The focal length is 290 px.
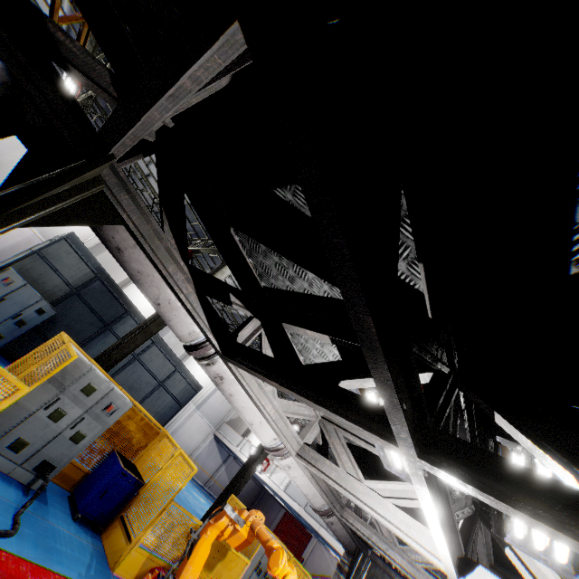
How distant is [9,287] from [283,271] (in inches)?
481

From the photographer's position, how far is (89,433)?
21.0 feet

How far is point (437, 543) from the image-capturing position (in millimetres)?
2215

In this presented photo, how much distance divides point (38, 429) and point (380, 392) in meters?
7.41

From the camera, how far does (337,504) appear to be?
4.87 metres

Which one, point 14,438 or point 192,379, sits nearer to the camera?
point 14,438

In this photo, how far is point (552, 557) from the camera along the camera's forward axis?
218cm

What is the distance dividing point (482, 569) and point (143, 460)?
26.7ft

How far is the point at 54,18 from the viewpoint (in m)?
3.96

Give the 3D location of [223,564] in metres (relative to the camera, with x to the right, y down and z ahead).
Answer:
(-1.80, 7.45, 7.83)

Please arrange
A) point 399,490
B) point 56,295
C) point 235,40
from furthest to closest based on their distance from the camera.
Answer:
point 56,295, point 399,490, point 235,40

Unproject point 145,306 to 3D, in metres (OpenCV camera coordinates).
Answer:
(-11.46, 1.33, 22.98)

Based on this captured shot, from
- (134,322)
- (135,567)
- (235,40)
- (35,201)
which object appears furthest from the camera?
(134,322)

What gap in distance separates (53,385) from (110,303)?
25.6 ft

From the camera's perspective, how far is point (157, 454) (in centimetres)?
786

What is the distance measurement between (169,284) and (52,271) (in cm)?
1212

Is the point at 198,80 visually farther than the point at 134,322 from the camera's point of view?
No

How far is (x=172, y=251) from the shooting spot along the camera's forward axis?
2.51 metres

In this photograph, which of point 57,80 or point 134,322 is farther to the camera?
point 134,322

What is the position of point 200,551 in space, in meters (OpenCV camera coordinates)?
(-1.17, 3.43, 3.79)

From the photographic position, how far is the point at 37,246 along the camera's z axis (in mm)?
16766

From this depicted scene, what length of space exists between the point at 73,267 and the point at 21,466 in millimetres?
8351

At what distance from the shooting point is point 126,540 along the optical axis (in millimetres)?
6242
